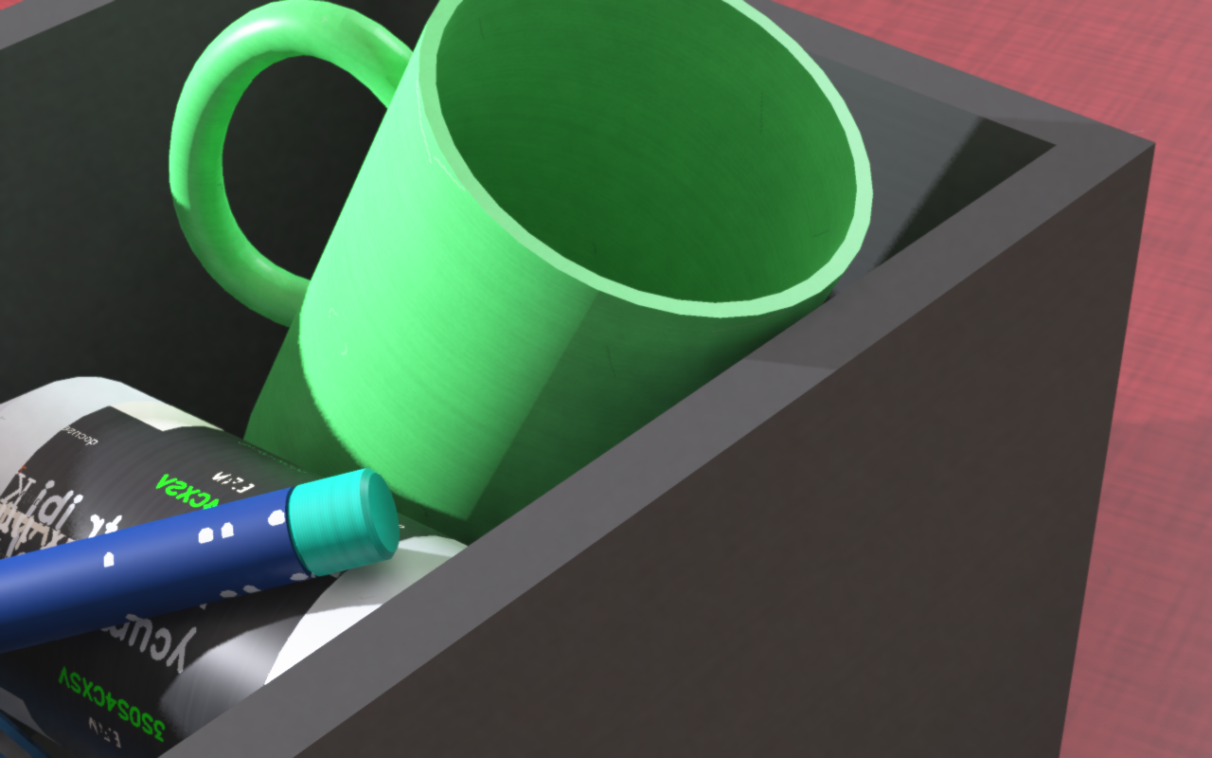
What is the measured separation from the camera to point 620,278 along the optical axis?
0.54 metres

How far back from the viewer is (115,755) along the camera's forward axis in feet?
1.49

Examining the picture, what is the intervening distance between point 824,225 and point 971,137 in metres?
0.05

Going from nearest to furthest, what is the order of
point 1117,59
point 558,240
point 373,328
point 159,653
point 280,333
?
point 159,653 < point 373,328 < point 558,240 < point 280,333 < point 1117,59

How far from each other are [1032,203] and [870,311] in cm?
4.9

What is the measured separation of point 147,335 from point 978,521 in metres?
0.19

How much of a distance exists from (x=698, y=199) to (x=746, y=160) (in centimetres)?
1.7

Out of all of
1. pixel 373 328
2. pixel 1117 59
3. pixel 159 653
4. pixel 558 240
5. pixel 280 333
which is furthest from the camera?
pixel 1117 59

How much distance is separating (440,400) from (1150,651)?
0.822 ft

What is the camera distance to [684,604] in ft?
1.40

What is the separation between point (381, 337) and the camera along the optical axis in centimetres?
46.8

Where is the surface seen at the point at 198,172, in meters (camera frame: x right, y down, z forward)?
(-0.076, -0.039, 0.506)

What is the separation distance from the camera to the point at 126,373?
0.59 metres

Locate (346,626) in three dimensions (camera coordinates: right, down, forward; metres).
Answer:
(-0.041, 0.039, 0.426)

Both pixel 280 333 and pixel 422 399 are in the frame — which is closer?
pixel 422 399

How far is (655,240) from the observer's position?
0.53 m

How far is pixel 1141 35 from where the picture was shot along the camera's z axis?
92.4 cm

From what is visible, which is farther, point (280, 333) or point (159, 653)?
point (280, 333)

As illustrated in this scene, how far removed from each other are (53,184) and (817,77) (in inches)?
6.43

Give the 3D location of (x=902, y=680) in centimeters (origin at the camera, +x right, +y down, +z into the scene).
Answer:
(5.5, 5.6, 50.6)

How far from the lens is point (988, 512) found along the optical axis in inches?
19.98

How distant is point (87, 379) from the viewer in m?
0.49

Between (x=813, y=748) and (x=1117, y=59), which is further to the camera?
(x=1117, y=59)
